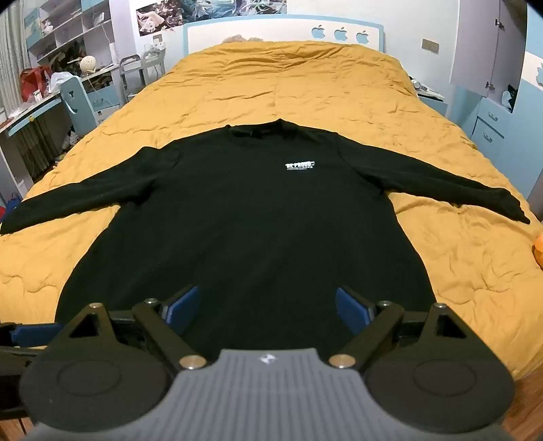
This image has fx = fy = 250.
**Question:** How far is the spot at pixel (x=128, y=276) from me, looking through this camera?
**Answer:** 344 mm

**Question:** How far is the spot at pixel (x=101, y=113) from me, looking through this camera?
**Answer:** 1649 mm

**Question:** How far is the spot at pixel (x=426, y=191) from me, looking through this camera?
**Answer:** 500 mm

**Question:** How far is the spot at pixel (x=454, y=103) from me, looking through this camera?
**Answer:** 1606 mm

